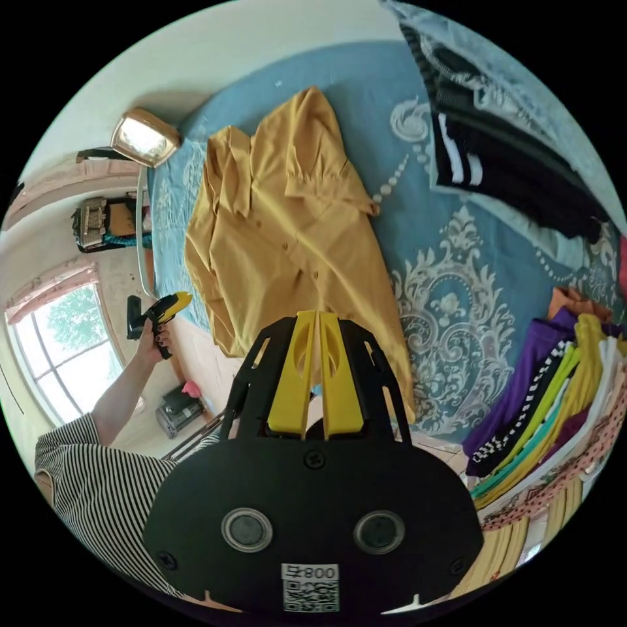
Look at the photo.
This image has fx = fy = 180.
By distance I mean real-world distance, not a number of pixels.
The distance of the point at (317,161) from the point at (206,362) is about 3069 millimetres.
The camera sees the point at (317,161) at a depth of 283 millimetres.
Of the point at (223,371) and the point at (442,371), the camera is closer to the point at (442,371).
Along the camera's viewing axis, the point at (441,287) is 286 millimetres out.
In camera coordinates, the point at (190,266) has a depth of 552 millimetres.
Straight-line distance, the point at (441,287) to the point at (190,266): 742 millimetres.
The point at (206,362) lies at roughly 2590 millimetres from the camera.
